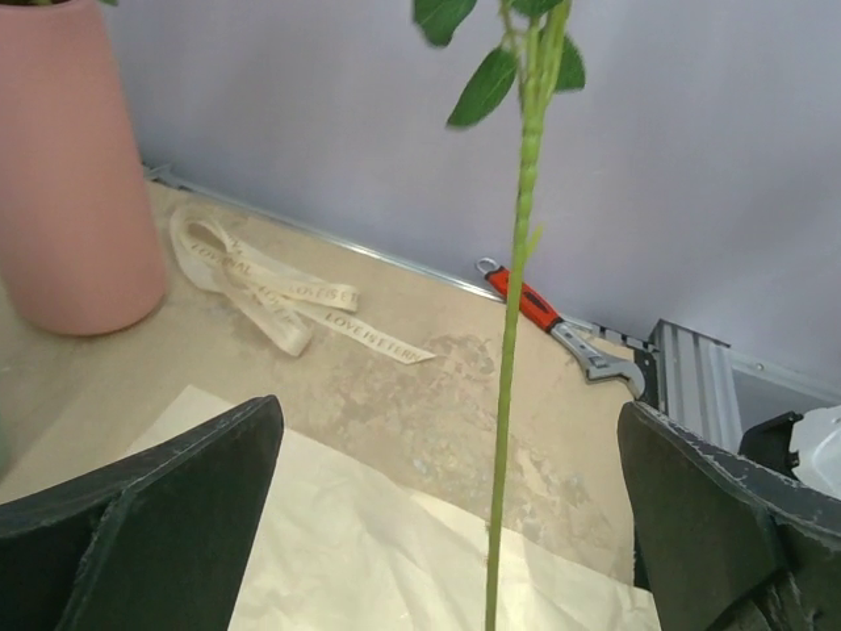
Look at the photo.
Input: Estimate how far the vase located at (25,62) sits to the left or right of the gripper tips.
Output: left 27.5 cm
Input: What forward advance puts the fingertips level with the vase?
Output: around 27.2 cm
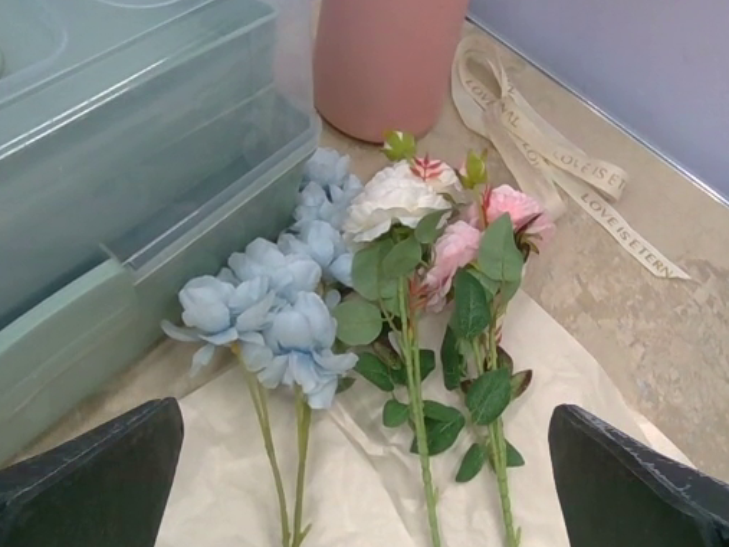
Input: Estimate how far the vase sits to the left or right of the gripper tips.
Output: right 0.6 cm
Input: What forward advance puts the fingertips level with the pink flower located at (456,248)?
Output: around 25.4 cm
